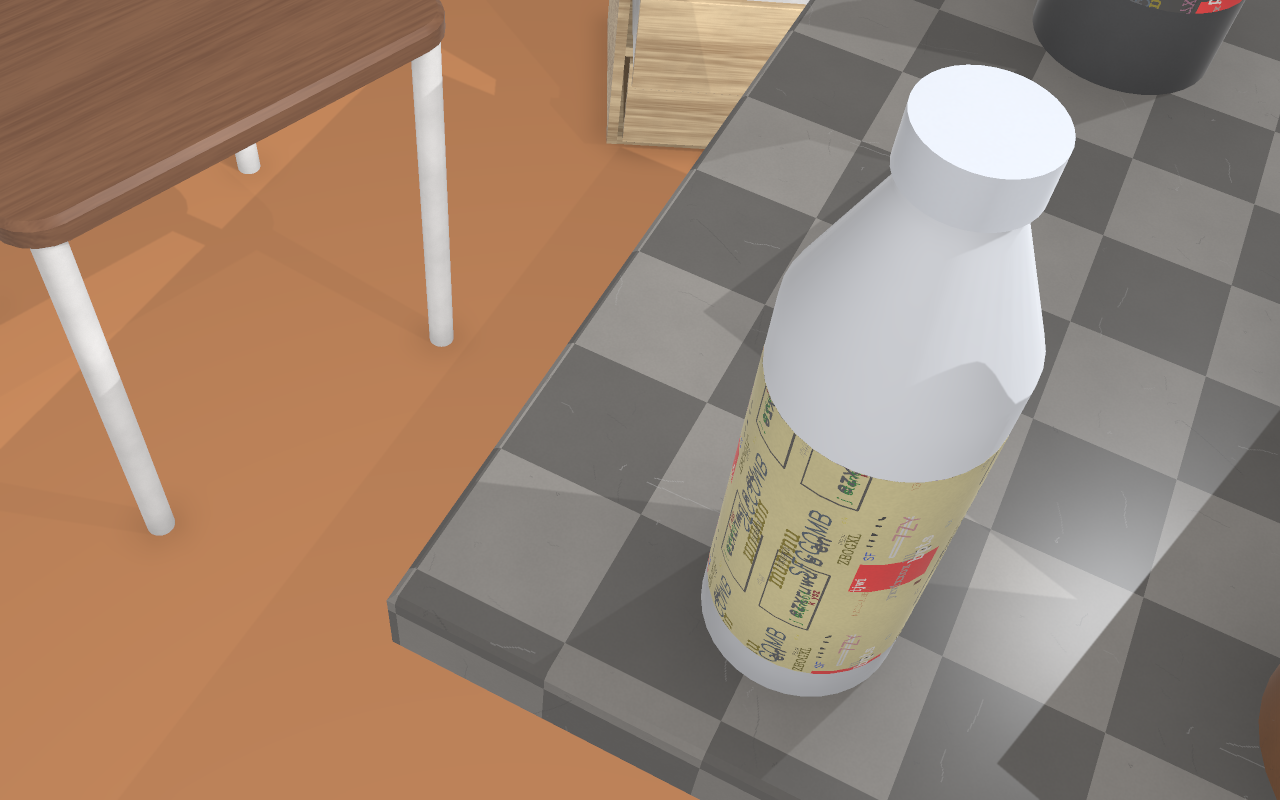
Query: What's nearer the camera in this picture, the spot at (x=908, y=209) or the spot at (x=535, y=483)?
Result: The spot at (x=908, y=209).
Query: What's nearer the camera in this picture, the spot at (x=1093, y=57) or the spot at (x=900, y=450)?
Result: The spot at (x=900, y=450).
Query: What's nearer the camera in this picture, the bottle at (x=887, y=387) or the spot at (x=79, y=73)?
Result: The bottle at (x=887, y=387).
Query: What's nearer the camera in this picture, the spot at (x=1031, y=416) or the spot at (x=968, y=166)?
Result: The spot at (x=968, y=166).
Query: Quick check: how far is the bottle at (x=887, y=387) from the spot at (x=1093, y=57)?
Result: Around 33.1 cm.
Query: Not the pixel distance, the real one: how far is the spot at (x=1031, y=416) from the spot at (x=79, y=73)?
Result: Around 92.7 cm.
Query: Distance between the spot at (x=908, y=209) and the spot at (x=535, y=483) please
Result: Around 18.4 cm.
